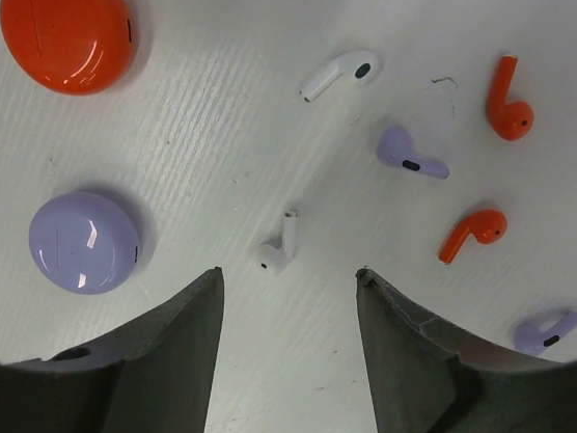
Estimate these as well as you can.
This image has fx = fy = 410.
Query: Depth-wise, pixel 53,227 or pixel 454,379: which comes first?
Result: pixel 454,379
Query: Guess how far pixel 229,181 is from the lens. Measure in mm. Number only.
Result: 185
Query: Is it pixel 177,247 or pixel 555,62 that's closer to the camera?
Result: pixel 555,62
